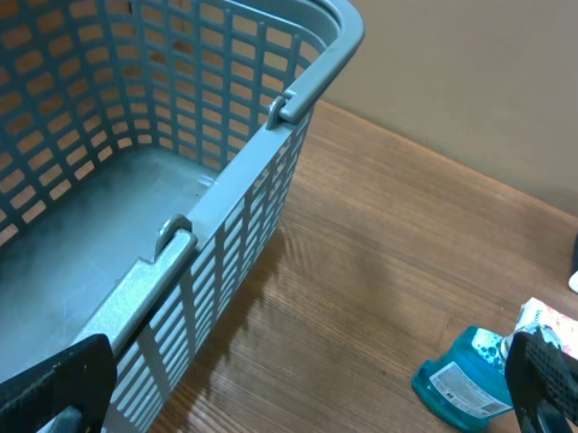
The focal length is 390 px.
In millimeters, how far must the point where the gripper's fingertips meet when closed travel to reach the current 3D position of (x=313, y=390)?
334

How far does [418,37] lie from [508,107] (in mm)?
167

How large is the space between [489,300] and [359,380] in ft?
0.679

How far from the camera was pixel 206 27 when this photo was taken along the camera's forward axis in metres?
0.379

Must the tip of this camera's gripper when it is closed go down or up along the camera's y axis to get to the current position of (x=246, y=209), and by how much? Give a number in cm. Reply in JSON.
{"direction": "up", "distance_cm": 3.8}

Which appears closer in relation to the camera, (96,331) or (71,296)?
(96,331)

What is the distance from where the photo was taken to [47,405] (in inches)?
2.95

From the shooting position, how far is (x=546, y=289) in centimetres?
49.8

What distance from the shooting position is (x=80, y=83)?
0.423 m

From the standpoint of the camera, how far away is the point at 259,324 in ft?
1.422

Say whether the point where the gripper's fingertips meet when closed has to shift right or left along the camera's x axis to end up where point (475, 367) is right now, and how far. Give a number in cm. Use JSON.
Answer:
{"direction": "right", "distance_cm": 14.4}

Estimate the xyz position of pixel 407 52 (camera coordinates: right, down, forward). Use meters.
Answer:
(0.179, -0.248, 0.577)

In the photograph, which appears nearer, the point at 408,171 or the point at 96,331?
the point at 96,331

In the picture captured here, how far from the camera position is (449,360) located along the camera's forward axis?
332 mm

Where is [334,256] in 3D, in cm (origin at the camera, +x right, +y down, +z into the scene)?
(5.8, 5.1, 49.7)

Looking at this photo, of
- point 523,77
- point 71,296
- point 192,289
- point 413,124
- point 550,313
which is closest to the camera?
point 192,289

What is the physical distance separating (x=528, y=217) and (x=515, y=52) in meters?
0.242

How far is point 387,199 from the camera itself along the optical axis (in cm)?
56.9

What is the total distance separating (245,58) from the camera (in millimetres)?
383

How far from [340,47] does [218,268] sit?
17.5 centimetres

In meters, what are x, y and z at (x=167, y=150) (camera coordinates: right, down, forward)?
(-0.158, -0.086, 0.524)

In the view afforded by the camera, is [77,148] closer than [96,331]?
No

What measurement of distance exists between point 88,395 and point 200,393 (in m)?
0.328

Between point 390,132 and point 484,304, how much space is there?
326 millimetres

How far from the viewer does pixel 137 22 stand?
39.6cm

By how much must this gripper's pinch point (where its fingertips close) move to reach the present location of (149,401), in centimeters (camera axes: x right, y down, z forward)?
(-10.4, 9.8, 18.9)

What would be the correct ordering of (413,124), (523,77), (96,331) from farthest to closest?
1. (413,124)
2. (523,77)
3. (96,331)
